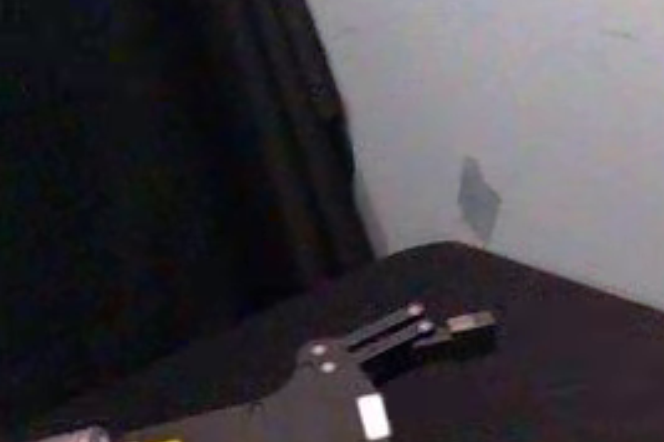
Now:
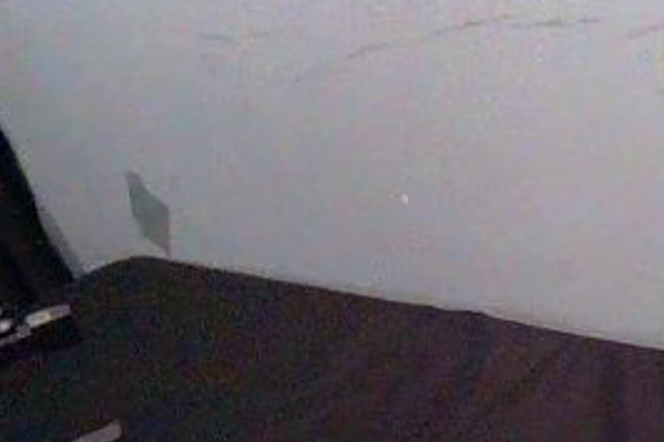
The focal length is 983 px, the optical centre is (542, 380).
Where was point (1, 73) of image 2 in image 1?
[357, 43]
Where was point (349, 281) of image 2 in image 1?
out of view
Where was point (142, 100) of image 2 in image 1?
[507, 89]
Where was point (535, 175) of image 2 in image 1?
out of view
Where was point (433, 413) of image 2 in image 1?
out of view
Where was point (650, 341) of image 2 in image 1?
out of view
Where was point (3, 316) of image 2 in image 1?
[422, 315]
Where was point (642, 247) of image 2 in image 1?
out of view
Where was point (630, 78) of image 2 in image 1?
out of view
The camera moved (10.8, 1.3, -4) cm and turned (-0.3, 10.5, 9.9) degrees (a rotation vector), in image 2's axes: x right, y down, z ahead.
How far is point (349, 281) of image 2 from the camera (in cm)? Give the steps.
Same point in image 1: out of view, so can't triangulate
Estimated depth ~ 68.7 cm
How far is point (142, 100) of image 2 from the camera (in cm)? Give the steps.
Same point in image 1: (507, 89)
Lens distortion: small
With the camera's turn undone = (507, 89) rotated by (0.3, -10.5, -9.9) degrees = (272, 102)
Parallax in x = 272 - 142 = 130 px
Pixels from centre = 272 - 542 = -270 px
Depth = (focal length * move right - pixels from centre * move ahead) / parallax = (983 * 10.8 - (-270) * (-4)) / 130 = (10616.4 - 1080) / 130 = 9536.4 / 130 = 73.4 cm
